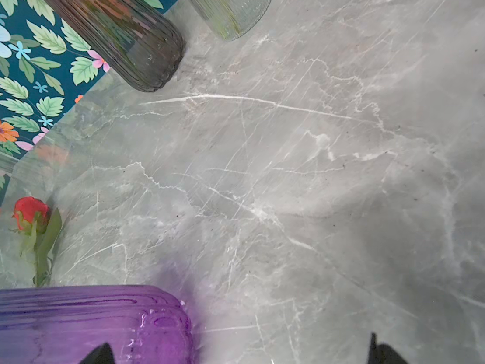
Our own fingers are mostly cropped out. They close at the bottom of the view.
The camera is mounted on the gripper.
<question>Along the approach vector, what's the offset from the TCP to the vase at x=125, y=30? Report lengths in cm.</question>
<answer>about 34.9 centimeters</answer>
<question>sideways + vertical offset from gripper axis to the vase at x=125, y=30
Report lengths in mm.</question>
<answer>left: 137 millimeters / up: 92 millimeters</answer>
